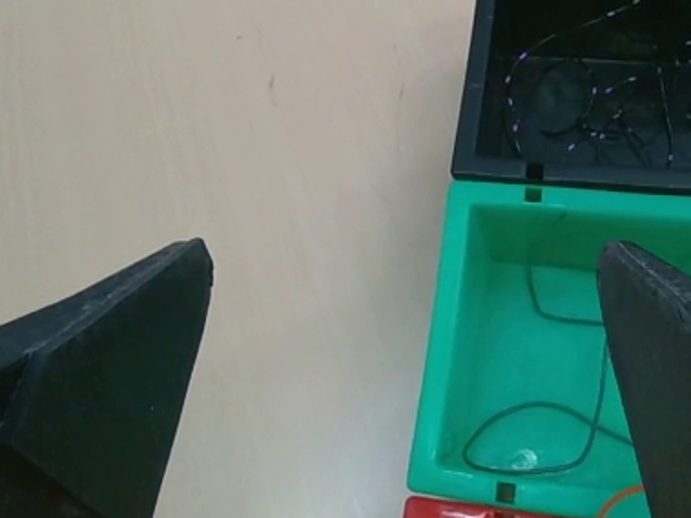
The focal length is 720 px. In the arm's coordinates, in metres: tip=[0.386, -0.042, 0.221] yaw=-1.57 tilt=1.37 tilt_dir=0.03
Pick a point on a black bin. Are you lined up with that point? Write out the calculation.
Black bin: at (653, 73)
Spot straight below the gripper: (490, 412)
Gap right in the picture ≈ 0.097 m
Gap up in the picture ≈ 0.172 m
Picture right, in the arm's axes = (cos(yaw), sin(yaw)) = (cos(-1.57), sin(-1.57)) = (0.001, -1.000)
Picture up, in the arm's axes = (-sin(yaw), cos(yaw)) = (1.000, 0.001)
Move = gap right * picture right + gap up * picture up = 0.097 * (0.001, -1.000) + 0.172 * (1.000, 0.001) = (0.172, -0.097) m
Target = tip + move = (0.386, -0.042) + (0.172, -0.097) = (0.558, -0.139) m
Distance to move = sqrt(0.172^2 + (-0.097)^2) = 0.197 m
Lined up (within 0.02 m)? 0.197 >= 0.02, so no
